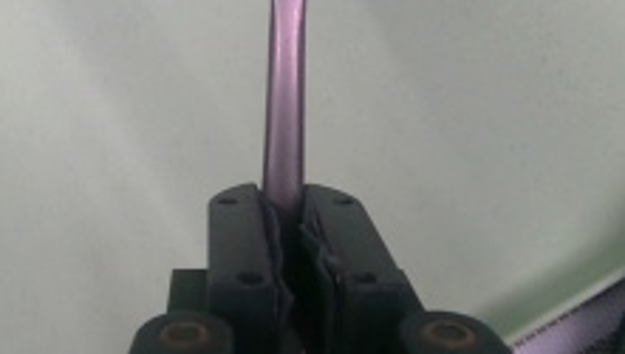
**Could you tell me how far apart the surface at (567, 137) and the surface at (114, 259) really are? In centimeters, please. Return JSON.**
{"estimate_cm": 13.9}

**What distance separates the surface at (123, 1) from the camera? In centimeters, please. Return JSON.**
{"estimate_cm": 17.9}

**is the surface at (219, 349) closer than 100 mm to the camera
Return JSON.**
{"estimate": true}

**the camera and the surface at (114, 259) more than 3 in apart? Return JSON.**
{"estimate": true}

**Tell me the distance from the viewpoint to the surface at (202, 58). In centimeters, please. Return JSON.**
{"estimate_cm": 18.2}

